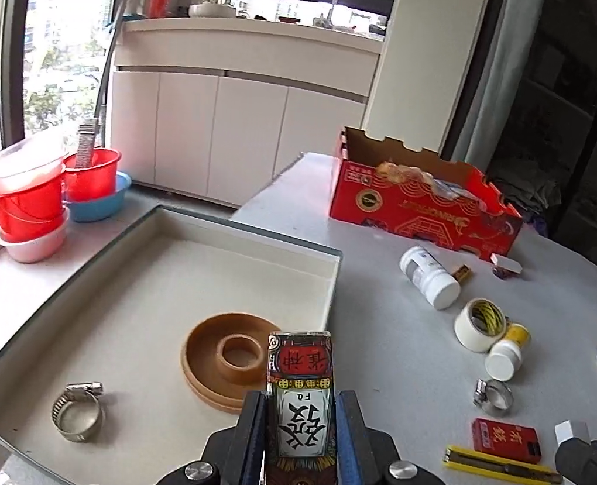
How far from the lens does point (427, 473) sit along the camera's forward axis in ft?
0.22

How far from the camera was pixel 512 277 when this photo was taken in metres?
0.49

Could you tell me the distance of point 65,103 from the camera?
4.373 feet

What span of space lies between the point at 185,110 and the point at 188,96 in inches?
2.42

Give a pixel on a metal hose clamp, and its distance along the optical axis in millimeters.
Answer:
(76, 410), 183 millimeters

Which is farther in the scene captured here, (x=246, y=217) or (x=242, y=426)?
(x=246, y=217)

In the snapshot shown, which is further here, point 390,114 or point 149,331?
point 390,114

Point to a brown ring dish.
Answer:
[228,366]

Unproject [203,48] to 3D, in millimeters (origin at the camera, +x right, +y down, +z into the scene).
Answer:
(-366, -786, 1250)

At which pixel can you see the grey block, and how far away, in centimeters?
(572, 430), 11.9 centimeters

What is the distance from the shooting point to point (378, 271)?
41.2cm

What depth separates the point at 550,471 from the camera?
19.6 cm

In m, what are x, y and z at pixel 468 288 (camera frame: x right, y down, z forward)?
(0.219, 0.052, 0.426)

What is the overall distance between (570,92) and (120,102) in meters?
1.98

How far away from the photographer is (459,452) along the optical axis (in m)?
0.21

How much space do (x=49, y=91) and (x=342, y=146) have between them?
1464 mm

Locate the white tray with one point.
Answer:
(249, 233)

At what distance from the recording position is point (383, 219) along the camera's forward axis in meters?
0.50

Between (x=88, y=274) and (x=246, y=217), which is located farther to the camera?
(x=246, y=217)

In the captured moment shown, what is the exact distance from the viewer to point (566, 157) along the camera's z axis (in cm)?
122.9

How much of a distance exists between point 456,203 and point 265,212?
266 mm
